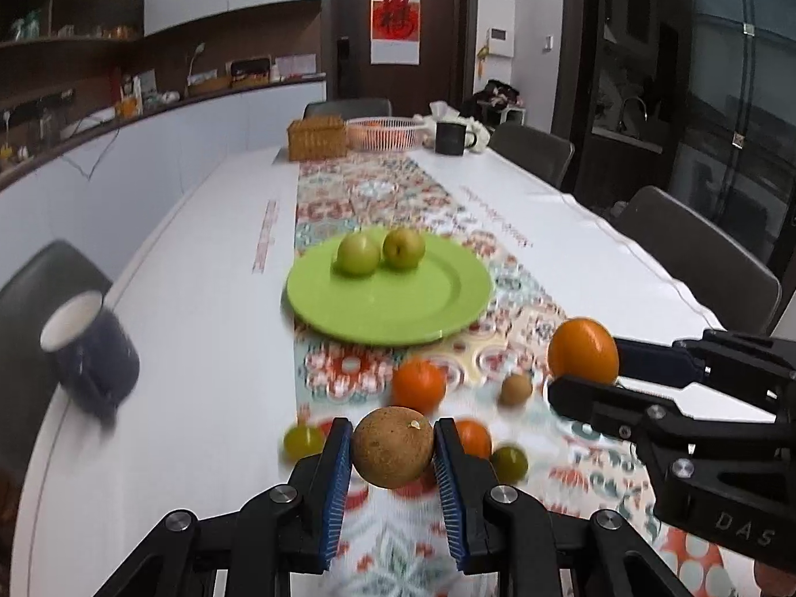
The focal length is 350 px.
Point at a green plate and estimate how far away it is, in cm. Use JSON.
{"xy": [430, 301], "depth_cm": 36.0}
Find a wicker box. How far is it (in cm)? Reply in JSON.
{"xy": [317, 137], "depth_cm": 80.3}
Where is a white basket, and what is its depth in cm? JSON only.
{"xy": [379, 132], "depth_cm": 86.1}
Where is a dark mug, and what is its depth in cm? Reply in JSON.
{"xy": [94, 356], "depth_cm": 21.7}
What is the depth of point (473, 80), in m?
1.829
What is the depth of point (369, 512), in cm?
20.5
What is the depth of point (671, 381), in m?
0.118
